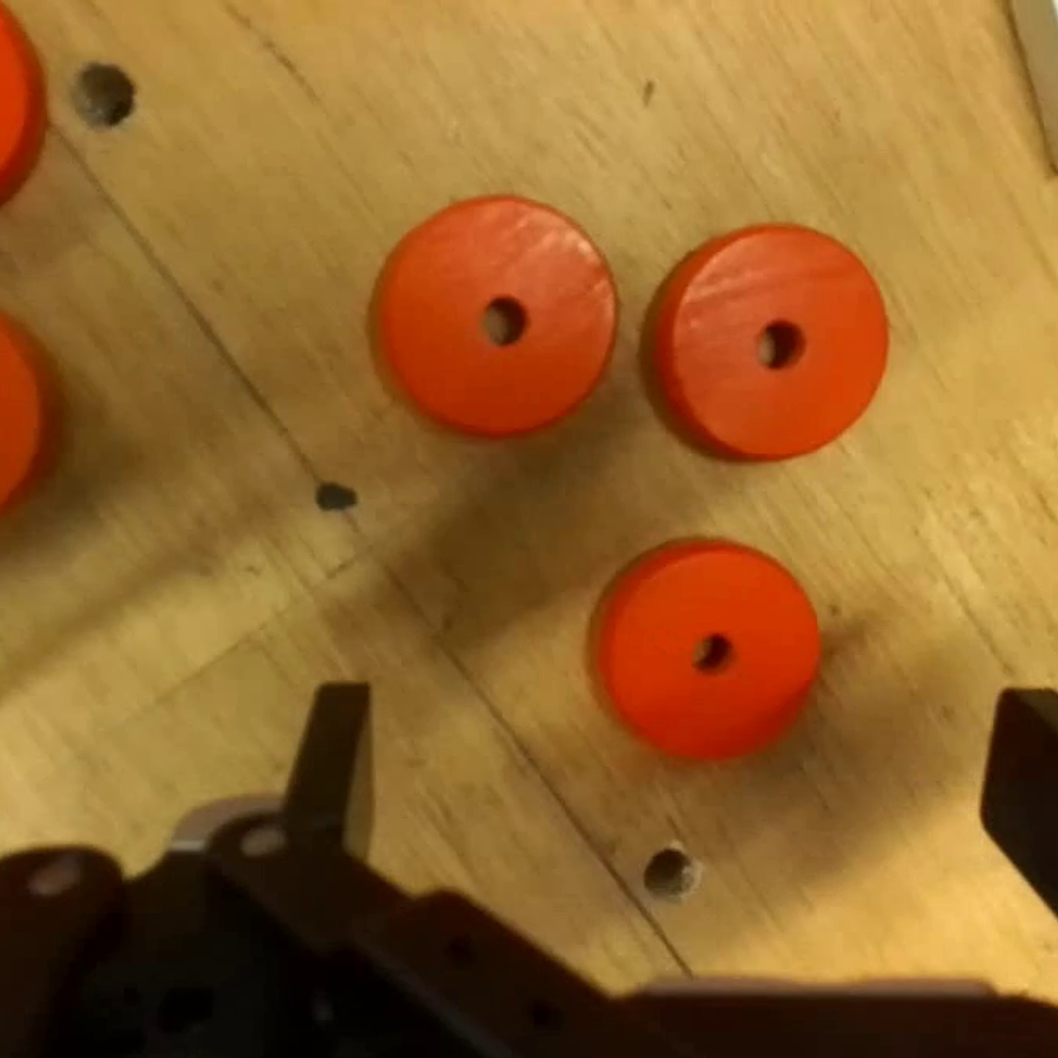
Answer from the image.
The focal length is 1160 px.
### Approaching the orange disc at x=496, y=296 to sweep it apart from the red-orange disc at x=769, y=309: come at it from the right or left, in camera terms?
Right

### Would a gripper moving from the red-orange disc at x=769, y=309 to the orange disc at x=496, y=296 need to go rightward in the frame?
No

